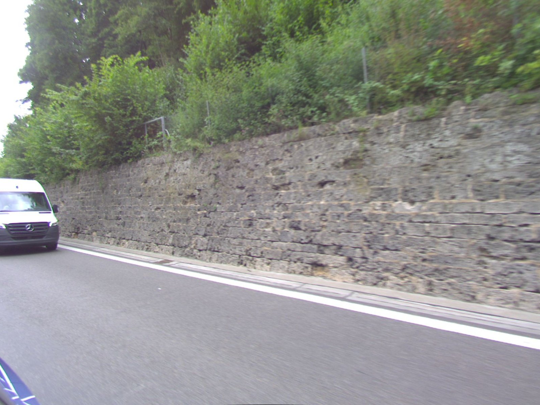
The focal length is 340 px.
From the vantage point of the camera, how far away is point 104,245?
1262cm

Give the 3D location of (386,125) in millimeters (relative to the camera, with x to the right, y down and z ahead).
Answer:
(2162, -1390, 6250)

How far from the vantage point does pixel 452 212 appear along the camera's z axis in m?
5.14

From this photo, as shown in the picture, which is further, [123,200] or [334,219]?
[123,200]

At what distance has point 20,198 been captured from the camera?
549 inches

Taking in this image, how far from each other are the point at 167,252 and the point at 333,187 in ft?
18.1

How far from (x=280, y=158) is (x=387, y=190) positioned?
2.73 meters

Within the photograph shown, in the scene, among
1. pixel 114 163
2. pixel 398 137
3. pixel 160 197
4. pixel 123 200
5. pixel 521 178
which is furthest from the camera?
pixel 114 163

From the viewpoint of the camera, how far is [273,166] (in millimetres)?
7903

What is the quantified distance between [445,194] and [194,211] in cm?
646

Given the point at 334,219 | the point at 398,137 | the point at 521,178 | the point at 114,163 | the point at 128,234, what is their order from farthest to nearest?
the point at 114,163 > the point at 128,234 > the point at 334,219 > the point at 398,137 > the point at 521,178

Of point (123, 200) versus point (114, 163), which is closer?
point (123, 200)

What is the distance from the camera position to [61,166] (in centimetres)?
1774

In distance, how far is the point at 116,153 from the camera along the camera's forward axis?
13.9m

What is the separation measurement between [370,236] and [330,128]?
2.46 metres

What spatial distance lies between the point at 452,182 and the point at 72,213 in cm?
1647

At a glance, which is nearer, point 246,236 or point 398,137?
point 398,137

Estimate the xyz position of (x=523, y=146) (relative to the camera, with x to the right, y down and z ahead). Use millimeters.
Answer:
(3580, -767, 4771)

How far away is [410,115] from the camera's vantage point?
19.9 ft

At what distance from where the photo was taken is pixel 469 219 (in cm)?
502

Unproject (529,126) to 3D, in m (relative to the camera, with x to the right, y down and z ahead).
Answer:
(3.69, -1.05, 4.81)

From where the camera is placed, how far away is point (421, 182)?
559 cm

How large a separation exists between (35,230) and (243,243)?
9.37m
